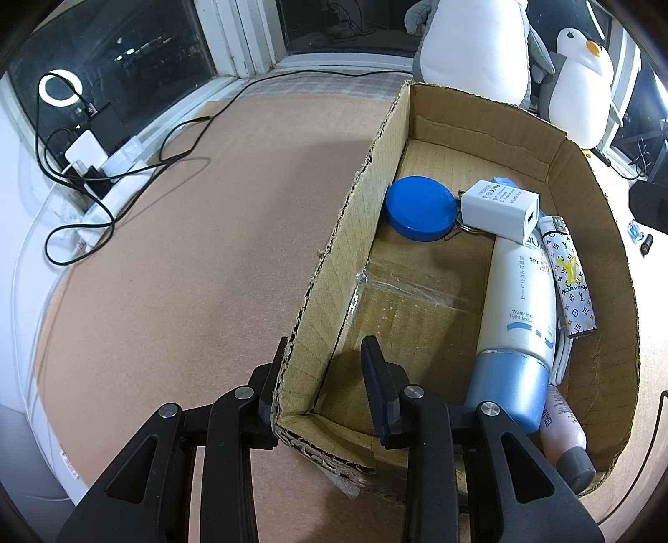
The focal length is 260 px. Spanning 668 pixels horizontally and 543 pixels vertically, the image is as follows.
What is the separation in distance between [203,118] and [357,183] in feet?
1.146

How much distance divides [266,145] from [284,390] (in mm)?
246

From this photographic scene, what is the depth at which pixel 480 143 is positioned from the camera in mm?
184

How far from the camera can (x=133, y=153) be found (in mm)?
234

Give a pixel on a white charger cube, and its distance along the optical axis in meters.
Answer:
(499, 208), 0.124 meters

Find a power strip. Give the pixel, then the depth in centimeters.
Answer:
[124,194], 22.3 centimeters

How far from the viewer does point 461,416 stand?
0.068 m

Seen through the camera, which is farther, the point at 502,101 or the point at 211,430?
the point at 502,101

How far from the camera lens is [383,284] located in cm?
14.7

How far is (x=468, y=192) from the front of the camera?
140 mm

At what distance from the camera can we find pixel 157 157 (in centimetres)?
28.1

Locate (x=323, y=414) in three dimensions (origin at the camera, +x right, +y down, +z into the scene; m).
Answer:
(-0.002, 0.069, 0.117)

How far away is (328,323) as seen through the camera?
11.0 centimetres

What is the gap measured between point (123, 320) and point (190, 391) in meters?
0.096

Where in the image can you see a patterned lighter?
(570,280)

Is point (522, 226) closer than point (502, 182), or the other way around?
point (522, 226)

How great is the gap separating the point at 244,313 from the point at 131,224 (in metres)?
0.193

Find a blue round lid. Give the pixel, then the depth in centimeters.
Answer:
[419, 208], 15.5 centimeters

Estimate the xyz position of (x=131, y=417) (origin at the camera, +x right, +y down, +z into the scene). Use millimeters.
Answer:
(-141, 101, 126)

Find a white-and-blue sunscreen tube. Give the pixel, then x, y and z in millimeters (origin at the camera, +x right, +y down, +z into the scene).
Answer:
(517, 318), at (89, 18, 95)

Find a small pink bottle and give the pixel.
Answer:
[563,435]

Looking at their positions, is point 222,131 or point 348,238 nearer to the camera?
point 348,238

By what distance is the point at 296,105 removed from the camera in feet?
0.934
